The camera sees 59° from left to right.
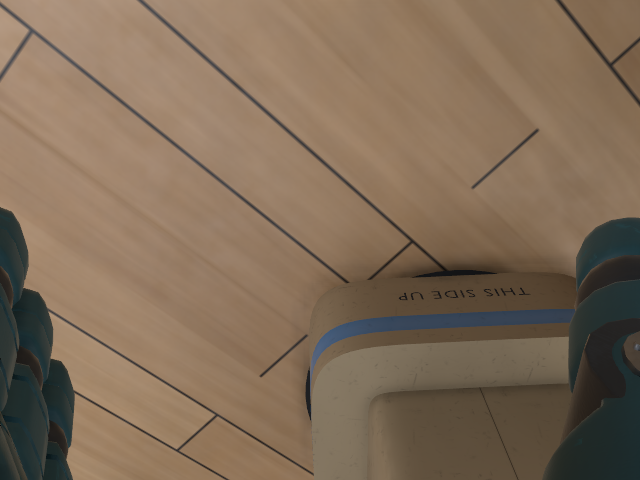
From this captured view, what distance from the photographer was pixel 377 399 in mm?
833

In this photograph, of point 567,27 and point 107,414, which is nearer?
point 567,27

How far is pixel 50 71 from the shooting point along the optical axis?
0.800m

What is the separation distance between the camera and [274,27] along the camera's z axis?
0.783 meters

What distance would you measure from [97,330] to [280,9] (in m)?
0.632

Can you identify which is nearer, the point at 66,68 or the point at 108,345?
the point at 66,68

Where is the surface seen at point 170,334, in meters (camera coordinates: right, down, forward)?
(-0.269, 0.170, 1.018)

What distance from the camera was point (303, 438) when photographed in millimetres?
1149

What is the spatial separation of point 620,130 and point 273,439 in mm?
845

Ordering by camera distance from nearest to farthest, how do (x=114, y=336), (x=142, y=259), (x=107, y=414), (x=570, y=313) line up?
(x=570, y=313), (x=142, y=259), (x=114, y=336), (x=107, y=414)

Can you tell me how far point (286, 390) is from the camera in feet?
3.571

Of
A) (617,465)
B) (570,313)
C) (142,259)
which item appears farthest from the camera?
(142,259)

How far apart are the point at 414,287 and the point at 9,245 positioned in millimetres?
818

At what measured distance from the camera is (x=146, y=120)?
2.746 feet

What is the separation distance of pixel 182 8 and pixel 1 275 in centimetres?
71.3

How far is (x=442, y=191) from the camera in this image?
906 mm

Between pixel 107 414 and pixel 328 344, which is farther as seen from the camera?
pixel 107 414

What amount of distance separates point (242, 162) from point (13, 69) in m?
0.343

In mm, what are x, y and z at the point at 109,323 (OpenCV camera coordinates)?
(-373, 148, 1003)

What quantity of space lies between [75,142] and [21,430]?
0.802 metres

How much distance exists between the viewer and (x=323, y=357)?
830 millimetres

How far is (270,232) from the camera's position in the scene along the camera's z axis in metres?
0.930

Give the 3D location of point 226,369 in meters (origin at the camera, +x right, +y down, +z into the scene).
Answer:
(-0.175, 0.242, 1.060)
